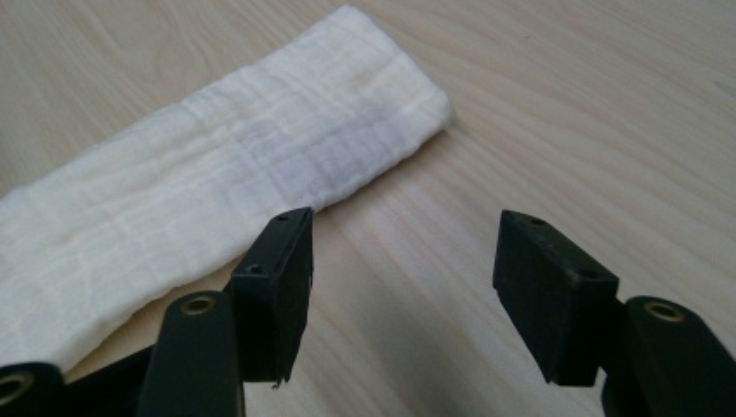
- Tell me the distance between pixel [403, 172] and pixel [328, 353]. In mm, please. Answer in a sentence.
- Measured point to point, pixel [403, 172] and pixel [328, 353] are 75 millimetres apart.
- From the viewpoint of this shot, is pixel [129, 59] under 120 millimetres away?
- No
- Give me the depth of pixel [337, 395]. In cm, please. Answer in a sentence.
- In this image, the depth of pixel [337, 395] is roughly 12.0 centimetres.
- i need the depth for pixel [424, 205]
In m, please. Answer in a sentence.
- Pixel [424, 205] has a depth from the camera of 0.150 metres.
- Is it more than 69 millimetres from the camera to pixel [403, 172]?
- Yes
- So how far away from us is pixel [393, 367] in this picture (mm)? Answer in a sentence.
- In this image, the depth of pixel [393, 367] is roughly 124 millimetres.
